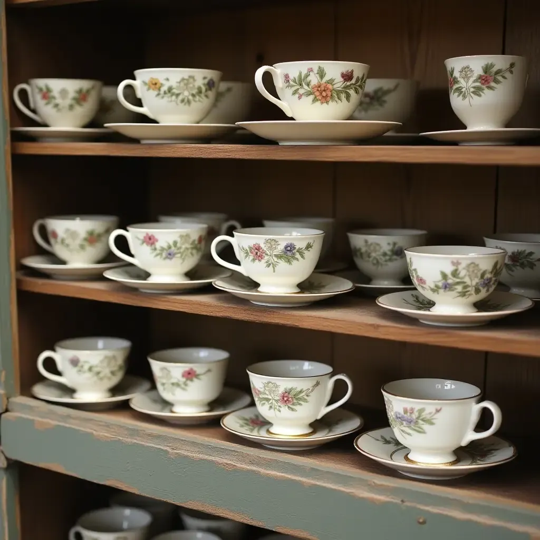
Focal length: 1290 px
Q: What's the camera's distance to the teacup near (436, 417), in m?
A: 1.13
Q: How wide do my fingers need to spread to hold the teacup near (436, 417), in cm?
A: 10
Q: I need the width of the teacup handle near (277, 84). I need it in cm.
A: 2
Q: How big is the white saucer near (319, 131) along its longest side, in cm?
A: 15
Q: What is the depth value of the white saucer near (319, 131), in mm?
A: 1158
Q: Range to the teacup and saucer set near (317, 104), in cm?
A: 116
